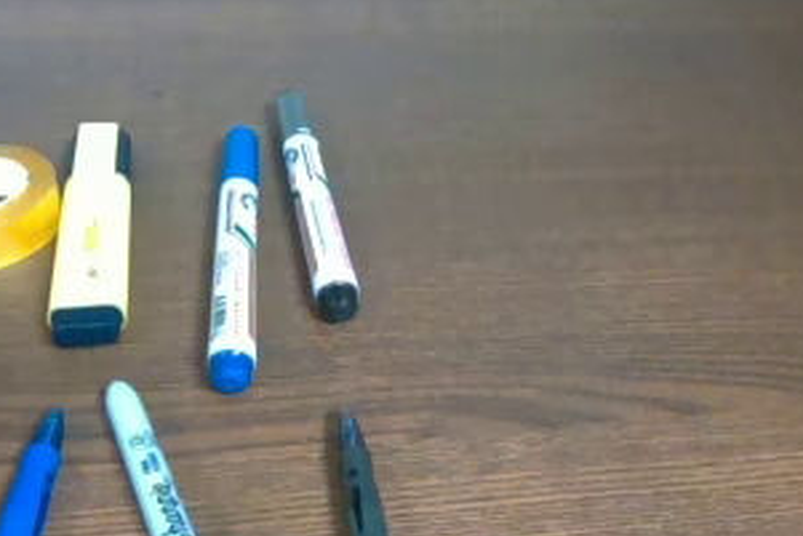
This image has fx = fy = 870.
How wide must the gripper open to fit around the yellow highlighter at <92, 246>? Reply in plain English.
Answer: The yellow highlighter at <92, 246> measures 0.024 metres across.
